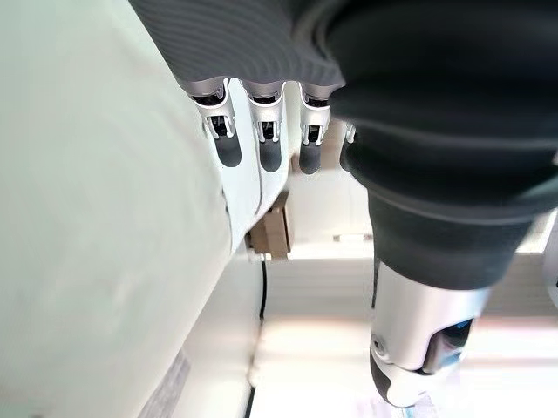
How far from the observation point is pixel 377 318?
78mm

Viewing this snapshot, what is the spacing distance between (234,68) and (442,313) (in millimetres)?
83

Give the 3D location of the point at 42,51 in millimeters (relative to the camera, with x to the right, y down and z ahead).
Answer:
(-245, -174, 265)

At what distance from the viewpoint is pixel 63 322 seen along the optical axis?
0.906 ft

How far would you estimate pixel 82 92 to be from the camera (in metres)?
0.306

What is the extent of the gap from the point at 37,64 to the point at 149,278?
0.268 meters

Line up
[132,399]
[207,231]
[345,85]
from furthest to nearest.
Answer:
[207,231], [132,399], [345,85]

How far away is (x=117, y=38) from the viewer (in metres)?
0.353

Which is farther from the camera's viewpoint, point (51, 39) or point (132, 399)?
point (132, 399)

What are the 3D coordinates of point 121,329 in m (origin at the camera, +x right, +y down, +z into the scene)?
(-0.208, 0.130, 0.339)

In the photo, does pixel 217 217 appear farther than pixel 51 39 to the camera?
Yes

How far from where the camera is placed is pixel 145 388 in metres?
0.402

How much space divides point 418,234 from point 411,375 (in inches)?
1.76

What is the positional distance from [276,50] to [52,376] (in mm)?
376

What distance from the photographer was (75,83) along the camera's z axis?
299mm

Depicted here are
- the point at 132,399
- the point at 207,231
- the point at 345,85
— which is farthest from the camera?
the point at 207,231

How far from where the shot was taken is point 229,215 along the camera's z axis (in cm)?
69.2

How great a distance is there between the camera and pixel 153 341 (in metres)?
0.406

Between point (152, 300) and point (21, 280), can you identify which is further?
point (152, 300)

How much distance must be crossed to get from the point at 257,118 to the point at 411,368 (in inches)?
5.02

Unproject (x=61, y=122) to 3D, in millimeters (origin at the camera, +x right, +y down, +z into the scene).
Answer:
(-239, -109, 283)

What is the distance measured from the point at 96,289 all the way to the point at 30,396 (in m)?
0.116

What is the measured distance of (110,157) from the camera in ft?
1.106
